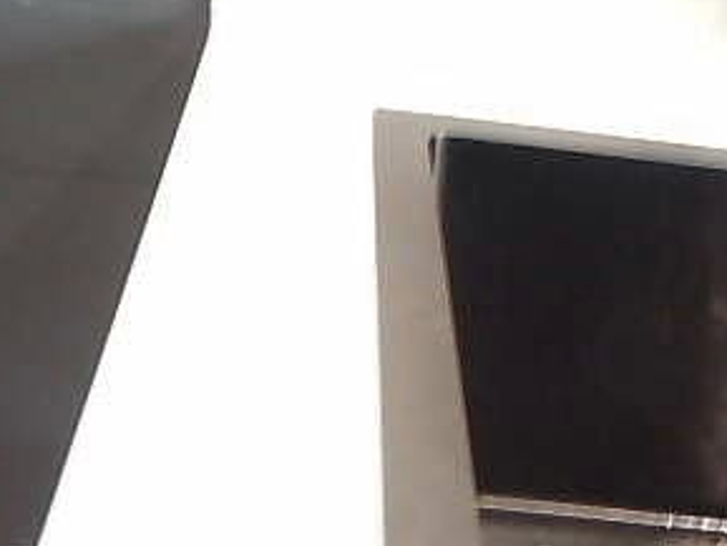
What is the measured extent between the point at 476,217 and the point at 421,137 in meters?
0.051

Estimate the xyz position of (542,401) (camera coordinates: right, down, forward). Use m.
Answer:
(0.088, 0.063, 0.572)

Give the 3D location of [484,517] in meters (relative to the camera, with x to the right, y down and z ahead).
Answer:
(0.062, 0.123, 0.597)

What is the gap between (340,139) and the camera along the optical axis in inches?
19.05

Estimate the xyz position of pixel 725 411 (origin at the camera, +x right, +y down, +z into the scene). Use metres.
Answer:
(0.181, 0.069, 0.578)

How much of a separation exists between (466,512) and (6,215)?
0.462m

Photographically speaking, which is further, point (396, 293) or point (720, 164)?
point (720, 164)

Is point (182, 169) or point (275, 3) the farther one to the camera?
point (275, 3)

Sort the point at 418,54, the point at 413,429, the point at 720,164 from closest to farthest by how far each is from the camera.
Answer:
the point at 413,429
the point at 720,164
the point at 418,54

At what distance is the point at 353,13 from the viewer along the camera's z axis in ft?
1.982

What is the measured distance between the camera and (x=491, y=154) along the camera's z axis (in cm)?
50.6

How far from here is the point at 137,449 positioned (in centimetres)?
30.3

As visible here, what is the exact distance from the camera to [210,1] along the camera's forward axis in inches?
24.24

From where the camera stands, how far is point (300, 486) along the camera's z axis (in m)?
0.298

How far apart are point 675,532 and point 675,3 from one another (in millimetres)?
281

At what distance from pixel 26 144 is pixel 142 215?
0.077m

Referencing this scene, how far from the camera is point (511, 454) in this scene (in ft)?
1.930

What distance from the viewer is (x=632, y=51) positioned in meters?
0.625

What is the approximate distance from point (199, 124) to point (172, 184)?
0.057m

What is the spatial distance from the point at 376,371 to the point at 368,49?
280 millimetres

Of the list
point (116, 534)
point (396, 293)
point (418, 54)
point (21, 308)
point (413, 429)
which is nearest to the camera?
point (116, 534)

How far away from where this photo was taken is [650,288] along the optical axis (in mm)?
542

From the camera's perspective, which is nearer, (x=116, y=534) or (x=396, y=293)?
(x=116, y=534)
